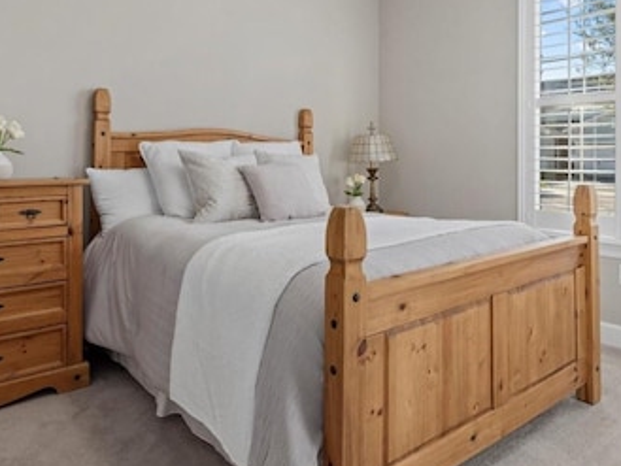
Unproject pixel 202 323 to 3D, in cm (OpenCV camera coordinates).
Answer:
(-36, 29, 192)

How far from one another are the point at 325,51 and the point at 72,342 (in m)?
2.71

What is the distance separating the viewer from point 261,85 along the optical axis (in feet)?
12.7

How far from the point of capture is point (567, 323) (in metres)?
2.29

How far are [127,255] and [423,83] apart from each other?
264 centimetres

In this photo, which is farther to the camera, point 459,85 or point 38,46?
point 459,85

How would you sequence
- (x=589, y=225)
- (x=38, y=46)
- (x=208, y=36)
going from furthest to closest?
1. (x=208, y=36)
2. (x=38, y=46)
3. (x=589, y=225)

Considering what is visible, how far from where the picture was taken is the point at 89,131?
3.19 meters

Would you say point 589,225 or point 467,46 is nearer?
point 589,225

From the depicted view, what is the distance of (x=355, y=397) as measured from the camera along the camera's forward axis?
57.8 inches

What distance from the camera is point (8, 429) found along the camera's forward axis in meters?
2.39

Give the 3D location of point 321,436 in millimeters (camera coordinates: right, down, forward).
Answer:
(35, 530, 1528)

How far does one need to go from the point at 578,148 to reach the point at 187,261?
8.04ft

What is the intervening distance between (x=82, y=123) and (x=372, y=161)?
203 centimetres

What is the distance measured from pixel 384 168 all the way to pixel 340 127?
541 millimetres

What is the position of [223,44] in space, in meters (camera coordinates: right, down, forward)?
(-0.59, -1.29, 3.64)

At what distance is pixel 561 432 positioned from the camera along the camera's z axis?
2223mm

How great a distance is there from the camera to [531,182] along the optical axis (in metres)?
3.51

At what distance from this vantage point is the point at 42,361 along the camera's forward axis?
8.72 ft

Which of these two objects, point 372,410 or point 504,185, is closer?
point 372,410

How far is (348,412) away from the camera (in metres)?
1.45

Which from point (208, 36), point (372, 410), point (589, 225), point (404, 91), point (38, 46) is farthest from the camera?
point (404, 91)

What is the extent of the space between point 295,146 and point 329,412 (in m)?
2.42
